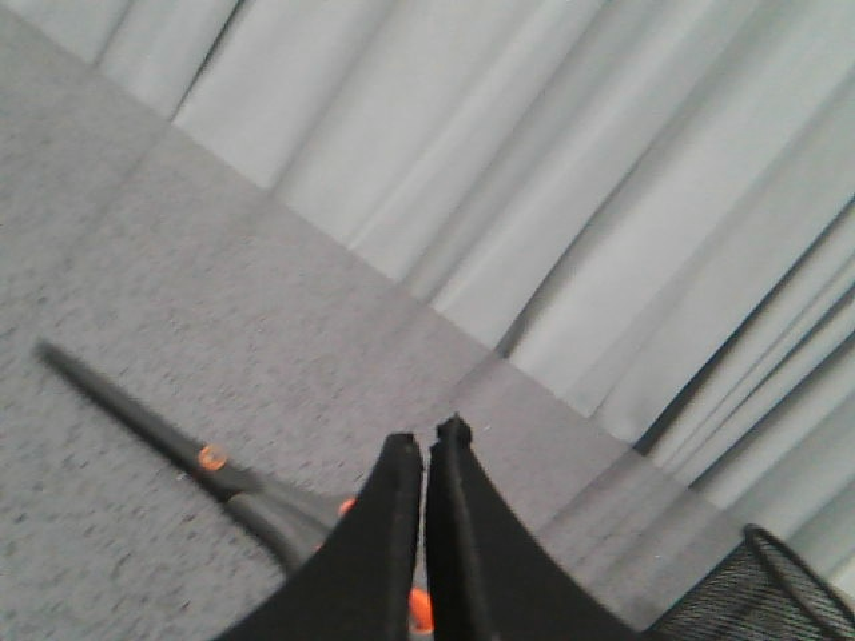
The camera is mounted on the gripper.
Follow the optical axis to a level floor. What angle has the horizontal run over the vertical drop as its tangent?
74°
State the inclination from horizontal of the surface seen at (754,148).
88°
